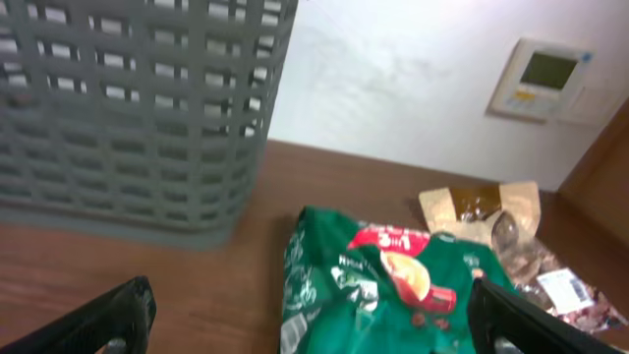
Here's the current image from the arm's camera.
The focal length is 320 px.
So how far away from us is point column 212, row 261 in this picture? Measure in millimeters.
Roughly 327 millimeters from the viewpoint.
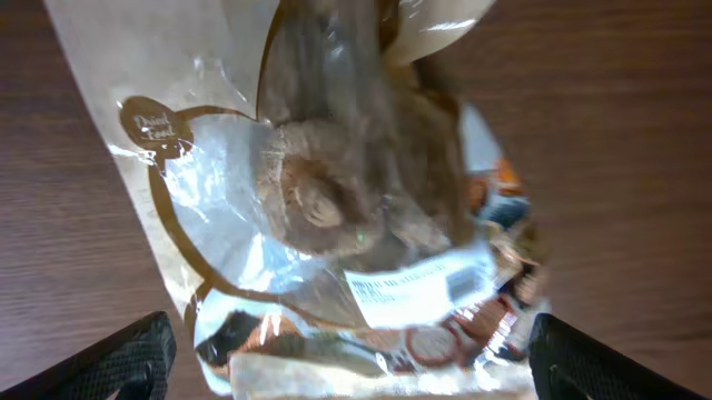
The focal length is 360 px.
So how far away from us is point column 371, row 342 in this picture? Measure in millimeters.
Roughly 151 millimeters from the viewpoint.
